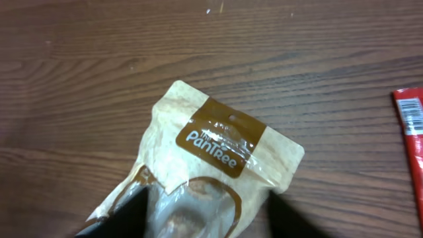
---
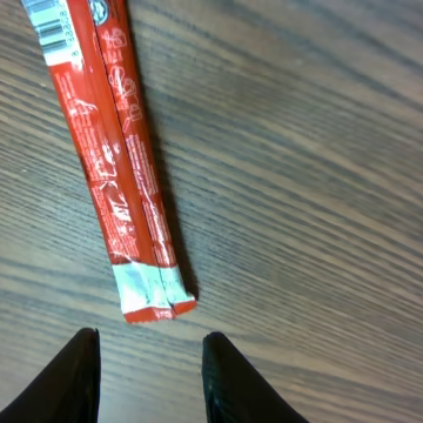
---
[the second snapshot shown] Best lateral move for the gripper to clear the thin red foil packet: right.
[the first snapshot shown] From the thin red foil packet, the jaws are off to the left as seen in the photo.
